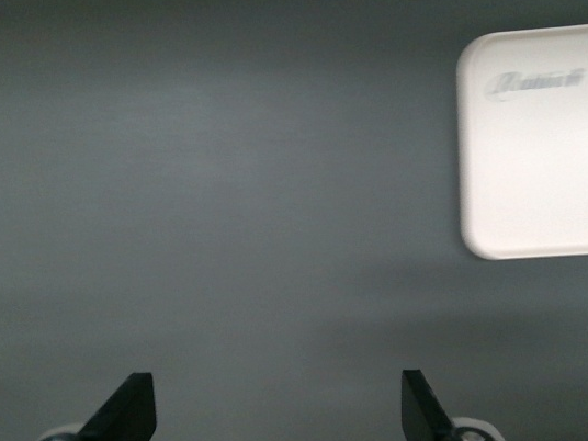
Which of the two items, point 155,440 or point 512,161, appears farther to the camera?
point 155,440

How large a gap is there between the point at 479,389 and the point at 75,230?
1.564ft

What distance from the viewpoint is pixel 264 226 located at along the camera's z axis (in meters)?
0.454

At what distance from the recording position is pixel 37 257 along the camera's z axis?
48.2 cm

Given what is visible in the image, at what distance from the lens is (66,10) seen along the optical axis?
1.495 feet

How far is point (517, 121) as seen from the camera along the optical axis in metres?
0.417

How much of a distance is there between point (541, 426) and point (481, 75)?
1.239 feet

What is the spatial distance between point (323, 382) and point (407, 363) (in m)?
0.095

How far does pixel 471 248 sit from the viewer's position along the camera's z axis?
43.4 centimetres

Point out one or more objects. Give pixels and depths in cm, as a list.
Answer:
- tray (561, 134): 41.5 cm

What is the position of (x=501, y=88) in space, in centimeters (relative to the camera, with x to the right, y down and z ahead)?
(20.5, -13.0, 41.6)

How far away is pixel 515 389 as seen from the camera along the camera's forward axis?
0.442 m

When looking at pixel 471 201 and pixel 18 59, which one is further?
pixel 18 59

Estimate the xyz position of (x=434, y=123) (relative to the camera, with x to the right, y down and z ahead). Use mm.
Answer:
(142, -98, 428)

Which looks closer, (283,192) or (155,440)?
(283,192)

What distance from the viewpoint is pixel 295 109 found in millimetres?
441

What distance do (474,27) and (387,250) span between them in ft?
0.774

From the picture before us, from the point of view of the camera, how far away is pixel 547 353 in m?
0.436
